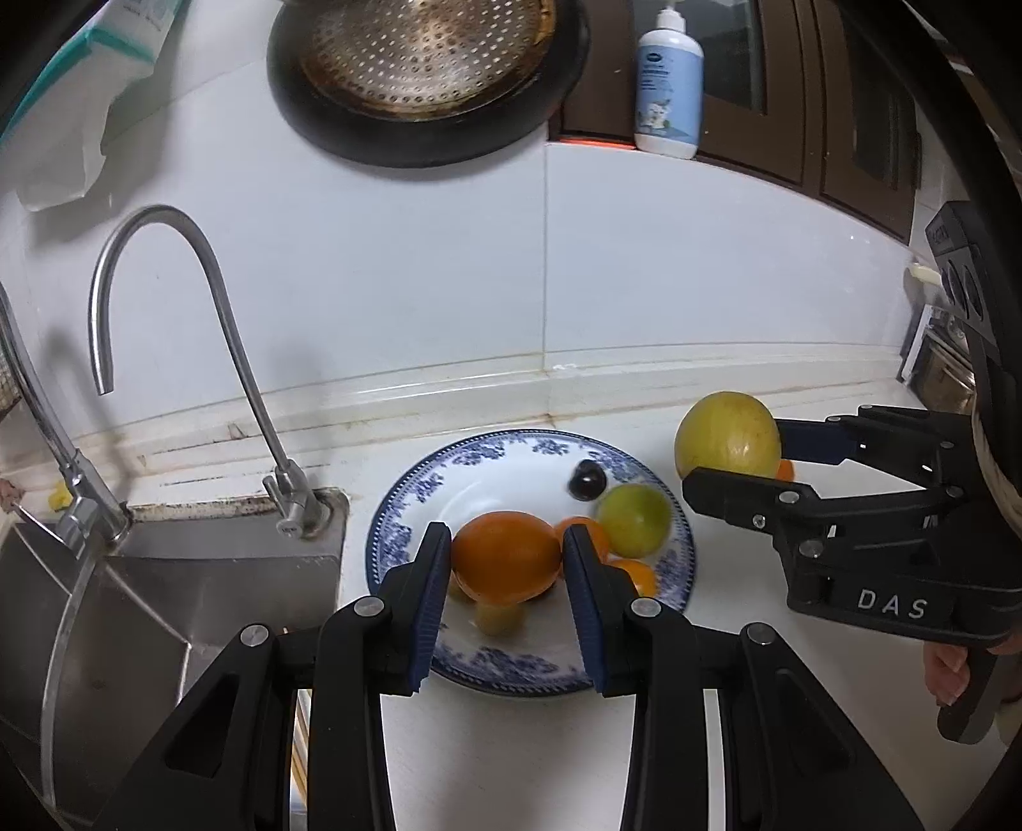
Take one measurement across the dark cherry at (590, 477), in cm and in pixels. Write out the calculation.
Actual size: about 3.1 cm
Edge pixels: (579, 500), (598, 462)
Size in pixels = sqrt((598 - 579)^2 + (500 - 462)^2) = 42 px
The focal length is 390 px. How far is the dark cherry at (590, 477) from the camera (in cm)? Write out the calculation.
Distance = focal length * actual size / size in pixels = 390 * 3.1 / 42 = 28.8 cm
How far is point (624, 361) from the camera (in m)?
0.36
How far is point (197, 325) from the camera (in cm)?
25.8
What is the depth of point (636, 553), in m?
0.23
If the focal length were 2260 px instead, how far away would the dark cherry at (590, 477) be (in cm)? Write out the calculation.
Distance = focal length * actual size / size in pixels = 2260 * 3.1 / 42 = 166.8 cm
